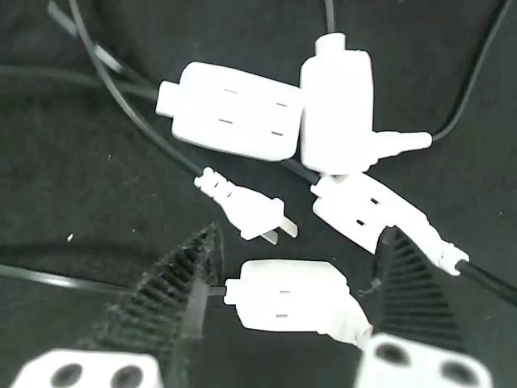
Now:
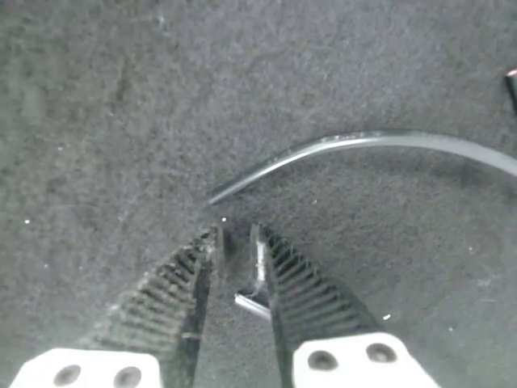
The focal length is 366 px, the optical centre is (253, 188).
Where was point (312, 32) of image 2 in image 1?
out of view
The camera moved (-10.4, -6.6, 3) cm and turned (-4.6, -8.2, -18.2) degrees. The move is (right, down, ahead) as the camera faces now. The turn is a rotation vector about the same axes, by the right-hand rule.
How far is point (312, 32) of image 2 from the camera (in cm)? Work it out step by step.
Same point in image 1: out of view, so can't triangulate
Depth ≈ 10.4 cm
